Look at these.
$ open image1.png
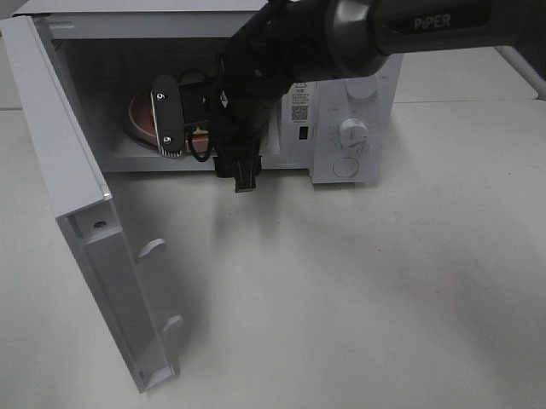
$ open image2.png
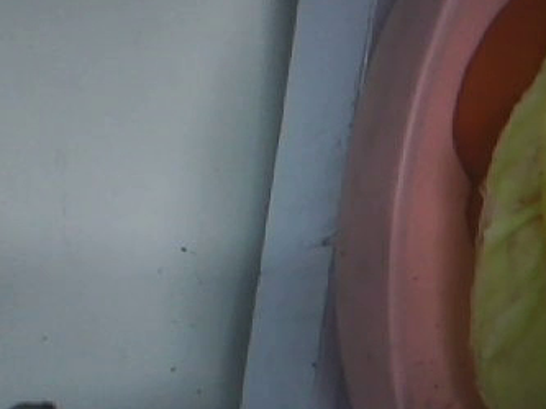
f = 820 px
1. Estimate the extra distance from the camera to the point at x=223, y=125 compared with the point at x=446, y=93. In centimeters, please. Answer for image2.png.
3.3 centimeters.
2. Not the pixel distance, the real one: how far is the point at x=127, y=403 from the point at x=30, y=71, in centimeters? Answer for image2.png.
8.7 centimeters.
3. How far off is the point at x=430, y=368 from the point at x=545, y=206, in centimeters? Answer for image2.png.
4.6 centimeters.
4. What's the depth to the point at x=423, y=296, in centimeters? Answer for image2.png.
18.6 centimeters.
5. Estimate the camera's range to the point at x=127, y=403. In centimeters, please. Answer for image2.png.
21.4 centimeters.
